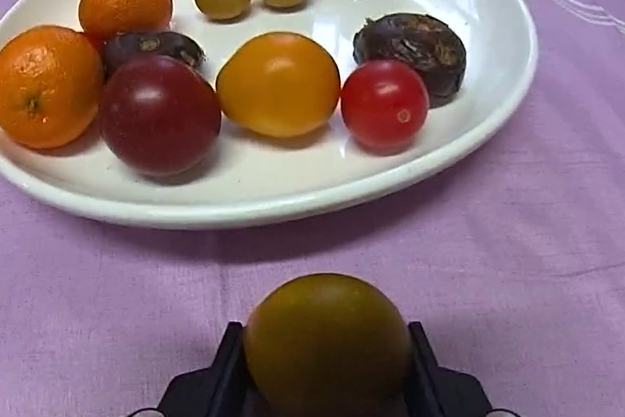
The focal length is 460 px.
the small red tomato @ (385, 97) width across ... 2.8 centimeters
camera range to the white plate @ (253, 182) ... 14.9 centimeters
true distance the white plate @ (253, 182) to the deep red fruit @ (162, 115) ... 3.8 centimeters
